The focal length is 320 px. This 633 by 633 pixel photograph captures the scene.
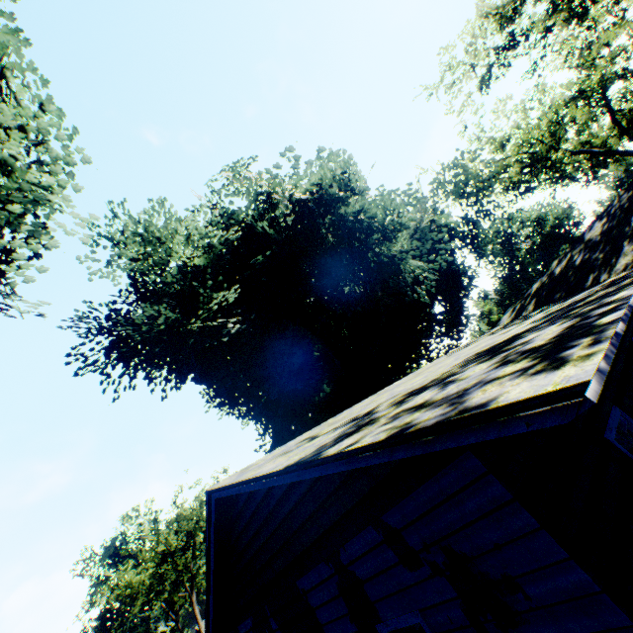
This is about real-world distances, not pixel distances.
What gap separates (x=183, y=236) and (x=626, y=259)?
1759 cm

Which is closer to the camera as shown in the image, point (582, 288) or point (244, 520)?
point (244, 520)

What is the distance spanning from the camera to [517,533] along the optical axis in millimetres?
2613

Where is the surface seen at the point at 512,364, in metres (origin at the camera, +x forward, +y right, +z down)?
(3.13, 1.94, 0.48)

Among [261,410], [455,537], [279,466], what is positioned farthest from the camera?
[261,410]

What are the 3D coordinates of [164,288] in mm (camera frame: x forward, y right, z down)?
(17234, -8267, -1535)

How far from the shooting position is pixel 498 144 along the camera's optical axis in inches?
1050

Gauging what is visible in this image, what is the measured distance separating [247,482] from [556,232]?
317ft

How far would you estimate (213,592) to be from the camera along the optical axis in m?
7.70

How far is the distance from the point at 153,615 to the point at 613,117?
390 feet

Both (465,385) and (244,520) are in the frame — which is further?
(244,520)

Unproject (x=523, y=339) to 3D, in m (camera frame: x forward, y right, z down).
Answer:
(4.76, 3.12, 0.35)

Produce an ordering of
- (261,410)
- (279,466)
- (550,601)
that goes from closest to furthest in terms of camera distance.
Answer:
1. (550,601)
2. (279,466)
3. (261,410)

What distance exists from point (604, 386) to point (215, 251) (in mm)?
16600

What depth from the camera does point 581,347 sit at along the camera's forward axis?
7.83 feet

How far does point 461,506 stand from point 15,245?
387 inches

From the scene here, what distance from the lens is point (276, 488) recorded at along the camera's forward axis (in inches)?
216

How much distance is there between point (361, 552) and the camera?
4.12 m

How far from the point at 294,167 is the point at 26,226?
20158mm

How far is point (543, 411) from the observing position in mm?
1862

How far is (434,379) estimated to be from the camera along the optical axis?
557 centimetres

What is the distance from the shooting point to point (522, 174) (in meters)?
34.4

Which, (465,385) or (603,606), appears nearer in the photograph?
(603,606)
